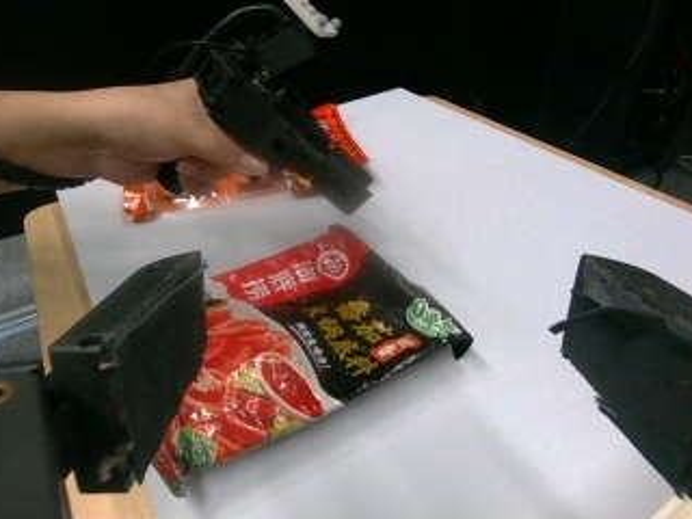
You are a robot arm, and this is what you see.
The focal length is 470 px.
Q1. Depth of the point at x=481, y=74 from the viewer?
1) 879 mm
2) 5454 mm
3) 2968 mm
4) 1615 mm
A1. 4)

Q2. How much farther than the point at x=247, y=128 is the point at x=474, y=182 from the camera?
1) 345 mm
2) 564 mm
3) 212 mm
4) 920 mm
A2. 3)

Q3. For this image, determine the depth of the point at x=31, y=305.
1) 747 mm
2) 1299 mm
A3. 2)

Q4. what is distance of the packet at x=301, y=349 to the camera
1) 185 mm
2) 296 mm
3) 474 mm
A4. 2)

